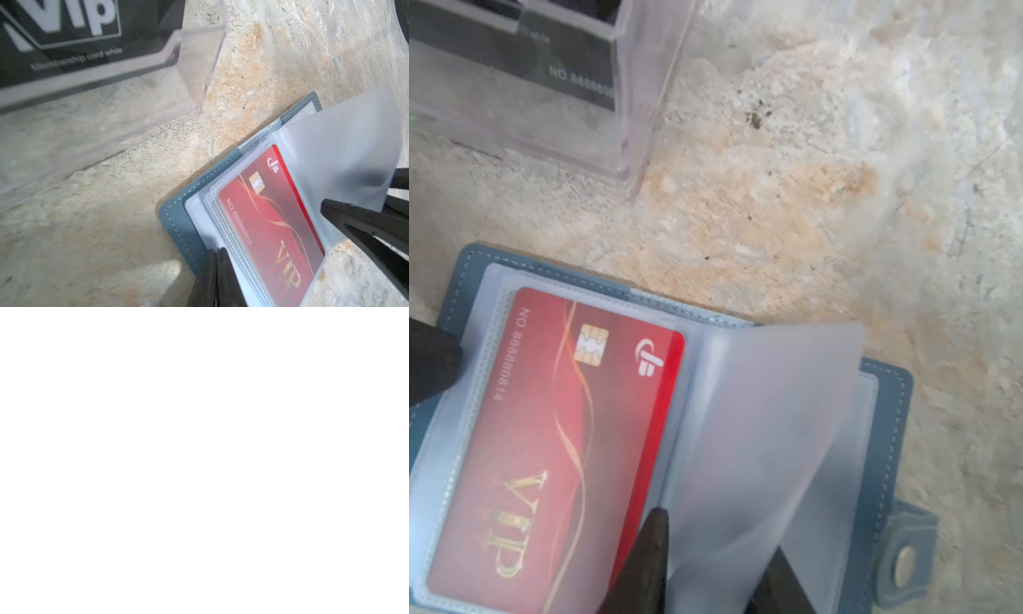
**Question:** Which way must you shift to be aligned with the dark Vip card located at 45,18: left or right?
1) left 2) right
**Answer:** 1

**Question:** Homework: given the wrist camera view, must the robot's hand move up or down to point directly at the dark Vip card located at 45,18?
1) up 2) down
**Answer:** 1

